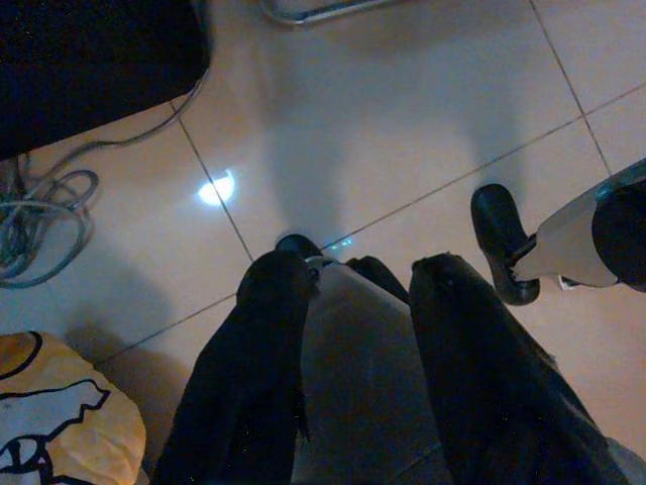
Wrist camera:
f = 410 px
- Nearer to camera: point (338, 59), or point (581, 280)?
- point (581, 280)
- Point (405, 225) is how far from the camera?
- Its depth is about 0.630 m.
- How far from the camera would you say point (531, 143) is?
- Roughly 0.644 m.
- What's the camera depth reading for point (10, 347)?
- 0.395 m or so.
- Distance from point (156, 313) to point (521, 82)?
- 0.657 m
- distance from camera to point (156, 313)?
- Estimated at 0.605 m.
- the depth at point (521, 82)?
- About 0.636 m.
